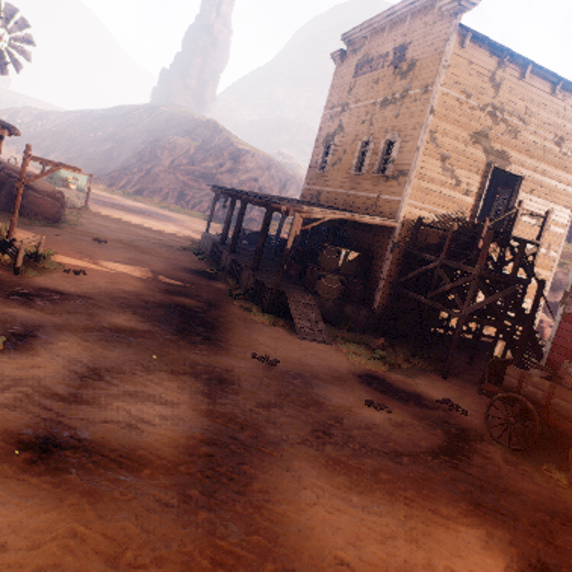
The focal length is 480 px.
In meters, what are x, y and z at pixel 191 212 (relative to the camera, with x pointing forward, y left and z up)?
(55.42, 10.59, 8.53)

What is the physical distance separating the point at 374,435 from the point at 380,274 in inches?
349

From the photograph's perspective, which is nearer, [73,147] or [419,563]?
[419,563]

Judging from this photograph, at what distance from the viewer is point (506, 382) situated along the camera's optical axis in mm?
10343

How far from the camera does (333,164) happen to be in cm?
2281

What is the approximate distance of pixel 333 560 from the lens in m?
5.52

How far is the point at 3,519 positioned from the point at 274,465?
338 centimetres

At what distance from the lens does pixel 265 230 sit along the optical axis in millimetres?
18358

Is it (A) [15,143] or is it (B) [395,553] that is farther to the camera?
(A) [15,143]

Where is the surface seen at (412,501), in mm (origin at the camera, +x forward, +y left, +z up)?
(7139, -1862, -3116)

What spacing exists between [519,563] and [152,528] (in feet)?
15.3

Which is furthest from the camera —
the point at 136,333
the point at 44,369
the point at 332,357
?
the point at 332,357

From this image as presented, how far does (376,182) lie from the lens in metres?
18.7

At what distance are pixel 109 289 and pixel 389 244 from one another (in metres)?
9.29

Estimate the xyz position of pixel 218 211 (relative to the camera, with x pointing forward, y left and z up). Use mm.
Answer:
(56454, 7667, 8887)

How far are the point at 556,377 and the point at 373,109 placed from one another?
13.8 meters

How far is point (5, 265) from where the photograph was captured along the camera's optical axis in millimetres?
13881

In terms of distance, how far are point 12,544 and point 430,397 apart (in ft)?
31.8

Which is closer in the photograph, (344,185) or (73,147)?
(344,185)

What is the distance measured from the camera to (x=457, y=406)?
39.0 ft

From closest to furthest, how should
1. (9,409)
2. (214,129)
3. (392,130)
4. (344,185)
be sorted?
(9,409), (392,130), (344,185), (214,129)

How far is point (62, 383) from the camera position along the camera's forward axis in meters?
7.98

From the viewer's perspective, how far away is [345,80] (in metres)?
23.4
